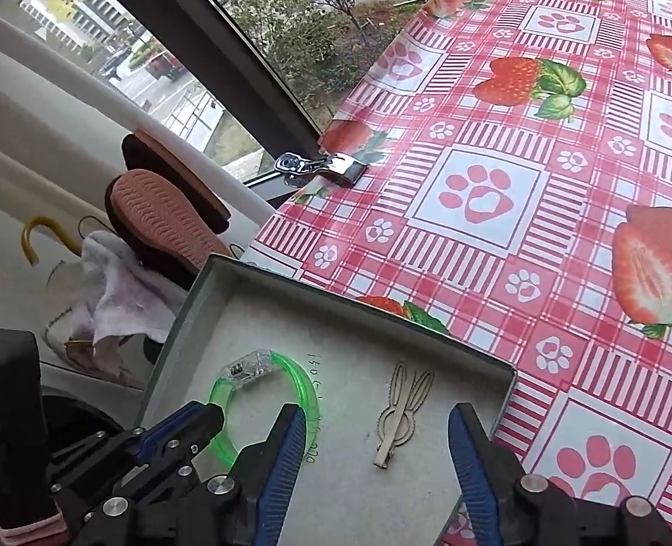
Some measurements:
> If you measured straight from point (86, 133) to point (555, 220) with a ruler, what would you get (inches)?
Just about 26.8 inches.
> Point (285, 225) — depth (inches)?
Roughly 11.3 inches from the viewpoint.
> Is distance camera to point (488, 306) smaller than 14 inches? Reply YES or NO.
YES
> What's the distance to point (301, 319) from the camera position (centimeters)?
About 23.1 centimeters.
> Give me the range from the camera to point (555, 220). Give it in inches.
Approximately 7.3 inches.
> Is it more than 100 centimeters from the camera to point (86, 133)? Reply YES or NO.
NO
